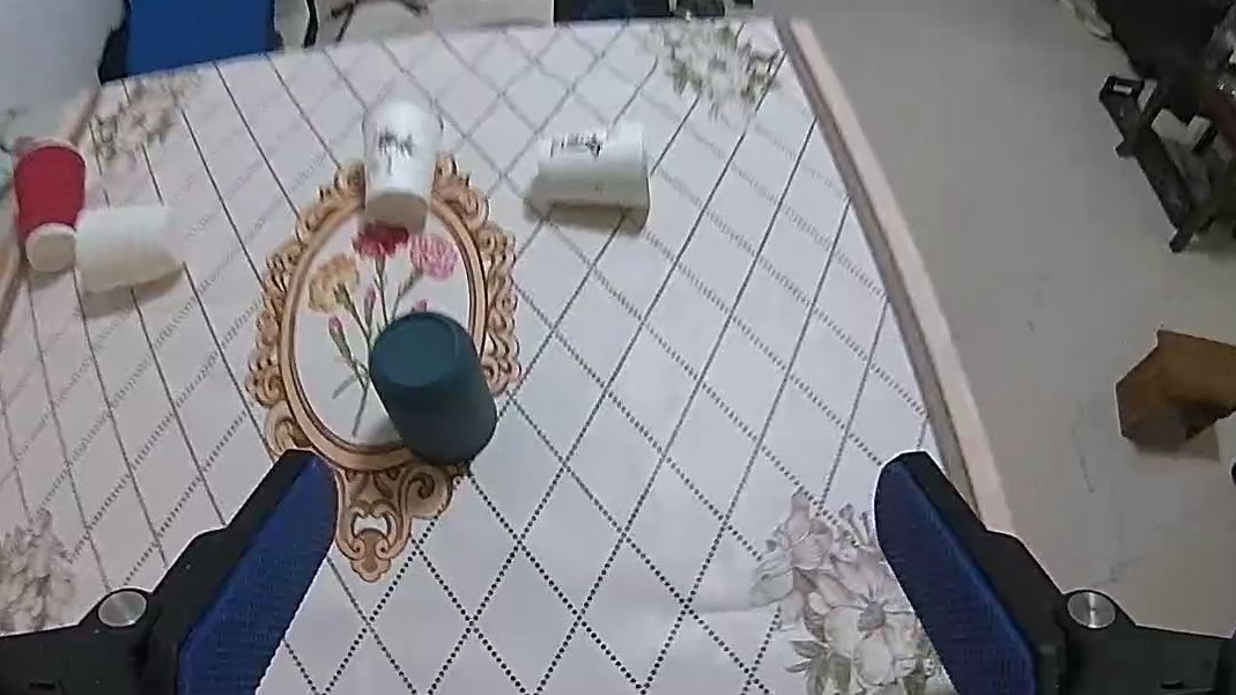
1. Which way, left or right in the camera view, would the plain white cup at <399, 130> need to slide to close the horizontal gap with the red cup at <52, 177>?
left
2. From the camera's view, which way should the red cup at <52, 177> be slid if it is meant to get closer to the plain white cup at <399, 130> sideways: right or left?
right
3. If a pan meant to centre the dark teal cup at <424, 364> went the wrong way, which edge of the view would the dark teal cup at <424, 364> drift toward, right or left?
left
